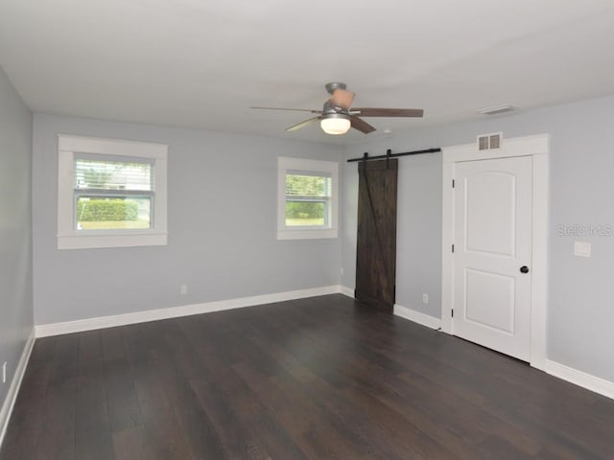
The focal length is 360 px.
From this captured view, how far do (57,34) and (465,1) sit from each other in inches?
88.5

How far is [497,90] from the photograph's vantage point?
300 cm

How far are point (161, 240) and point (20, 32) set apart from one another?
2906 mm

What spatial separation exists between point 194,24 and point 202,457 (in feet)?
8.22

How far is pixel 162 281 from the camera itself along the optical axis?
4.76 metres

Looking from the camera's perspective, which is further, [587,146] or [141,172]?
[141,172]

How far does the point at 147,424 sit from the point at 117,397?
0.52m

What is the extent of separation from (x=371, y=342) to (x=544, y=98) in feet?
9.47

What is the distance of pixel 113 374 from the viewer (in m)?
3.26

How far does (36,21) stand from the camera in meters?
1.98

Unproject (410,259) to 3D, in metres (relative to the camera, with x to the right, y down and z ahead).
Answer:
(1.39, 0.39, 4.91)

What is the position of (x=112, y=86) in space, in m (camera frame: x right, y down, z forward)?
(-1.63, -1.20, 3.06)

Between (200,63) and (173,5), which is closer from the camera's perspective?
(173,5)

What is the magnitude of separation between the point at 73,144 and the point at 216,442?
3.59 metres

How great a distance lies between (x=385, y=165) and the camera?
5191 mm

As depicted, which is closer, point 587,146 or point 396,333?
point 587,146

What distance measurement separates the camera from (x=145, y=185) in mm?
4625

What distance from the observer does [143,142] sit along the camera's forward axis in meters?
4.53

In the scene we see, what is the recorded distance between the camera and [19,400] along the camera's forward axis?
2.80 meters

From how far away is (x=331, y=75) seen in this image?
2.70 metres

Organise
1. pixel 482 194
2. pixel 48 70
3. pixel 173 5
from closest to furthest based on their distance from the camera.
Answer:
pixel 173 5 < pixel 48 70 < pixel 482 194

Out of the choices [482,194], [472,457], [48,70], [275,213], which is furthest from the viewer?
[275,213]

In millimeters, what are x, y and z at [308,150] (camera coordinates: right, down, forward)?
(23, -1246, 5738)
